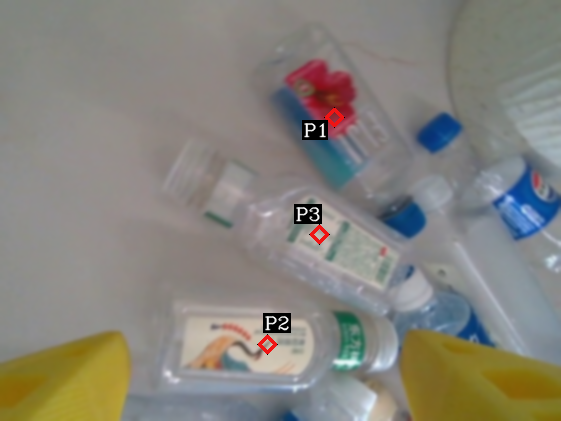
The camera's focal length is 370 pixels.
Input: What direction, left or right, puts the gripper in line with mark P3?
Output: right
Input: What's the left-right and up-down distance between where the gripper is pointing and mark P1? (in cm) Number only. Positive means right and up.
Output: (+4.6, +2.3)
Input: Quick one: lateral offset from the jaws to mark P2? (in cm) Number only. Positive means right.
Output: +0.3
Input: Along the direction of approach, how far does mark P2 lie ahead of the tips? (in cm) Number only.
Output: 8.6
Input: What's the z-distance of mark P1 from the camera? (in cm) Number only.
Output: 23.9
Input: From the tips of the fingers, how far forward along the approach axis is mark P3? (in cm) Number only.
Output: 12.5
